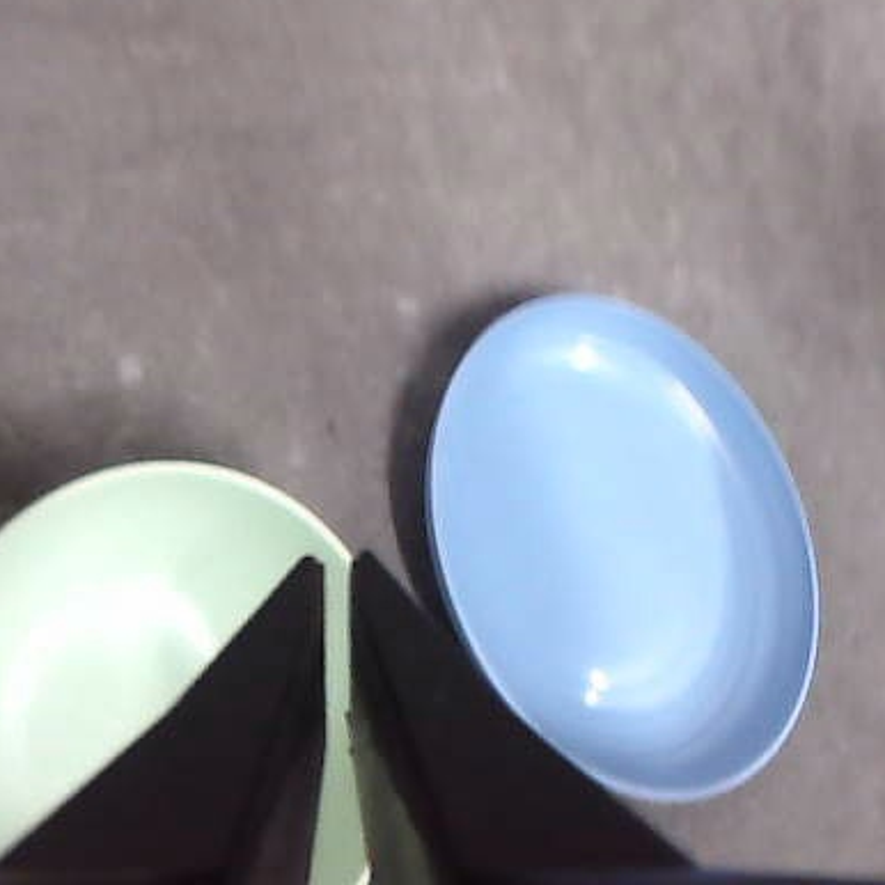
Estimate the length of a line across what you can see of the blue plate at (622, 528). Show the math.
True size ≈ 19.8 cm
Edge pixels: (486, 329), (759, 766)
Size in the image = √((759 − 486)² + (766 − 329)²) = 515 px
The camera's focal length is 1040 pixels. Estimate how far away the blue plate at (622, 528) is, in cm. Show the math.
Distance from the camera = focal length × true size / size in the image = 1040 × 19.8 / 515 = 40.0 cm
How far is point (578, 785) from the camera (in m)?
0.075
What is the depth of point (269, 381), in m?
0.387
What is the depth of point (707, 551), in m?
0.451
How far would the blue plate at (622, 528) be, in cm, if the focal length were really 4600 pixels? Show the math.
Distance from the camera = focal length × true size / size in the image = 4600 × 19.8 / 515 = 176.9 cm
